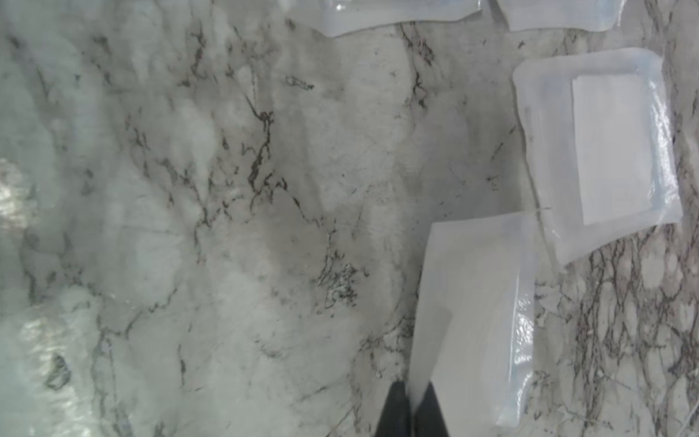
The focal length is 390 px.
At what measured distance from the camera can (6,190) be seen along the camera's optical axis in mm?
134

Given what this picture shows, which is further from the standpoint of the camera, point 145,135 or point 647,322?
point 647,322

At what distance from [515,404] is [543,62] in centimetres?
15.4

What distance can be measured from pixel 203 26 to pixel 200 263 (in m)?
0.079

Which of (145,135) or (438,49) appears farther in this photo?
(438,49)

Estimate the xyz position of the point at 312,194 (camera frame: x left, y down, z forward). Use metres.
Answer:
(0.013, -0.009, 0.156)

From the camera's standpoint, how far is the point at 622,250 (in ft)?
0.664

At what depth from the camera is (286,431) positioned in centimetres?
16.2

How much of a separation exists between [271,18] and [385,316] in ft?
0.398

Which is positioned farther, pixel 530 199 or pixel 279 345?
pixel 530 199

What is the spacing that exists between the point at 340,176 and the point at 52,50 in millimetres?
100

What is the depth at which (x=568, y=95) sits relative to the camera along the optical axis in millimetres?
180

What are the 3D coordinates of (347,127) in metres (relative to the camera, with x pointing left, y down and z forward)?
(0.000, -0.035, 0.157)

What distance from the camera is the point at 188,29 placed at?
0.459 ft

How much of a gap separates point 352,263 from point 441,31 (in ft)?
0.338

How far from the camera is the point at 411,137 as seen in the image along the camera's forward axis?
0.538 feet

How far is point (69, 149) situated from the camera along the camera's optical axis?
0.447 feet

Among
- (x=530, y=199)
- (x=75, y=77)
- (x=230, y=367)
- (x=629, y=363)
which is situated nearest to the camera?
(x=75, y=77)

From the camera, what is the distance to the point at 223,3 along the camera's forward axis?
142 mm

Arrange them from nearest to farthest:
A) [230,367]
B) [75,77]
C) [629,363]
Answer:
[75,77]
[230,367]
[629,363]

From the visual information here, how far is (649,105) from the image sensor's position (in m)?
0.190

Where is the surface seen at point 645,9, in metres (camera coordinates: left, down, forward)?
(-0.172, -0.114, 0.193)

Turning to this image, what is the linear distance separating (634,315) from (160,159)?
9.81 inches
